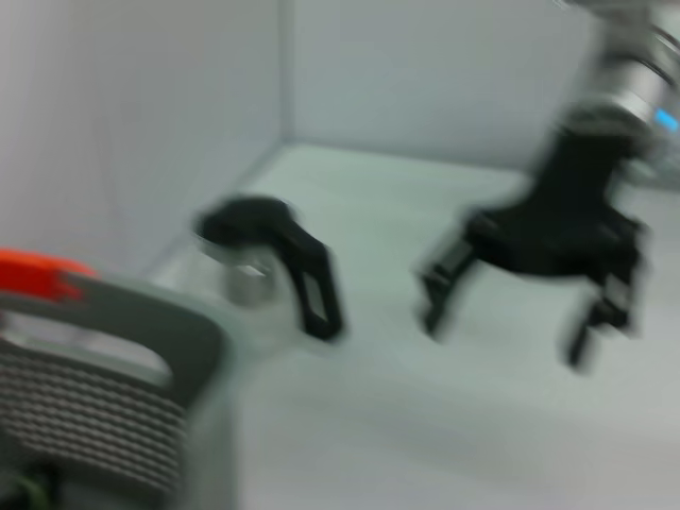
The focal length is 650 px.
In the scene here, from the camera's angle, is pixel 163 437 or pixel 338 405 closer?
pixel 163 437

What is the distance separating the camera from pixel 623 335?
1.912ft

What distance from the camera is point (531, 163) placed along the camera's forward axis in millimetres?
839

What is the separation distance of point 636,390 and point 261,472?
30.6cm

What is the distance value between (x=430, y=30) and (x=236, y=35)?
9.26 inches

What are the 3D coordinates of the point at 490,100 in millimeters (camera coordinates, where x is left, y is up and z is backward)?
(-195, 197, -808)

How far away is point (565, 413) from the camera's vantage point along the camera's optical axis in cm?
50.8

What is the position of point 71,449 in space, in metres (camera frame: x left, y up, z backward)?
(0.172, -0.126, -0.430)

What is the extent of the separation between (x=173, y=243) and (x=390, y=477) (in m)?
0.351

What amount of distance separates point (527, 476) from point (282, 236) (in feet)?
0.827

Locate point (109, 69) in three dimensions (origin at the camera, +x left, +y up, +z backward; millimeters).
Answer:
(183, 155, -535)

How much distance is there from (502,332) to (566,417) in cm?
10.4

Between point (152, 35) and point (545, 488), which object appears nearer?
point (545, 488)

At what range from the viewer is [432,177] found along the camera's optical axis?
83.8cm

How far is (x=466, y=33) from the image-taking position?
30.31 inches

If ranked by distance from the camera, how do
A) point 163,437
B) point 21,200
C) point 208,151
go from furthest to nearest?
point 208,151
point 21,200
point 163,437

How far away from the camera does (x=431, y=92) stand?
82.2cm

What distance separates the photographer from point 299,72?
0.857 meters

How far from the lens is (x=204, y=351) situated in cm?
32.8

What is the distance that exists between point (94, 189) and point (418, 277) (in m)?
0.318

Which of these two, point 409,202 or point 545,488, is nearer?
point 545,488

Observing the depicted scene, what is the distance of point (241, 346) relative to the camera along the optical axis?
0.294 meters

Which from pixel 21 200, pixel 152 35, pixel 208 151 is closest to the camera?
pixel 21 200
